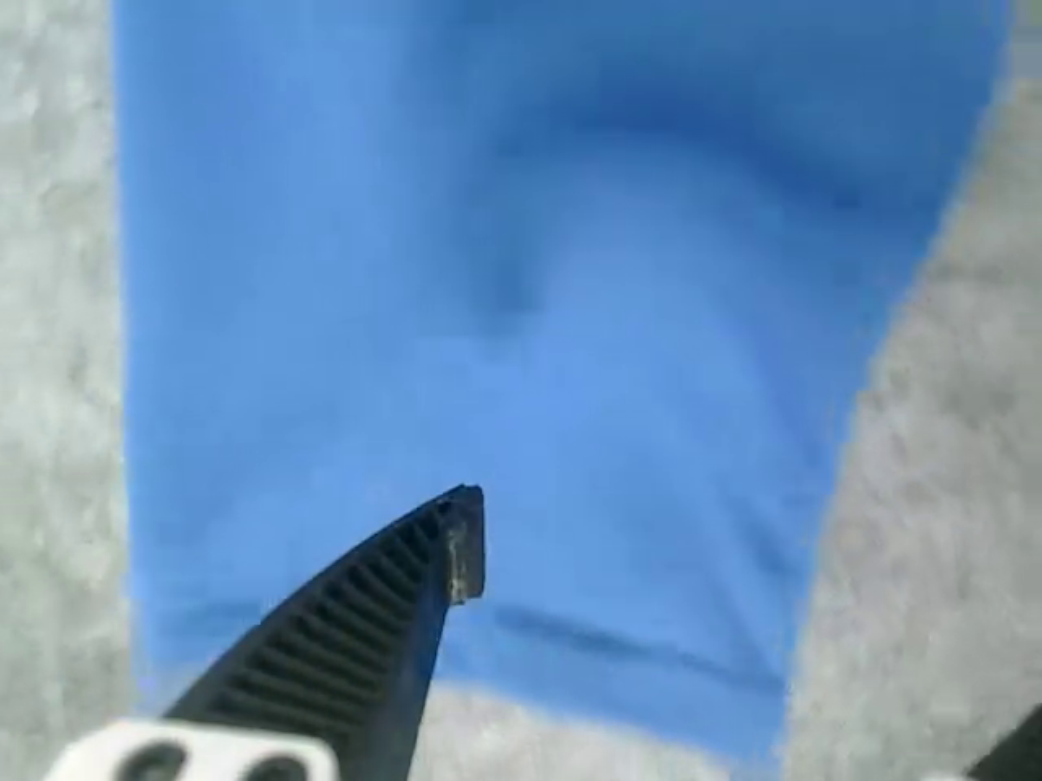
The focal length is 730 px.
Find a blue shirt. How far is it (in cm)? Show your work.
Location: (538, 244)
Opposite edges: (126, 390), (855, 390)
Apparent size = 855 - 126 = 729 px
Actual size ≈ 17.2 cm
Depth = focal length · actual size / apparent size = 730 · 17.2 / 729 = 17.2 cm
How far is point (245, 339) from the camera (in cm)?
17.0
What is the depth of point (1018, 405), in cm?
17.1
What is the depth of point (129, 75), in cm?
14.8
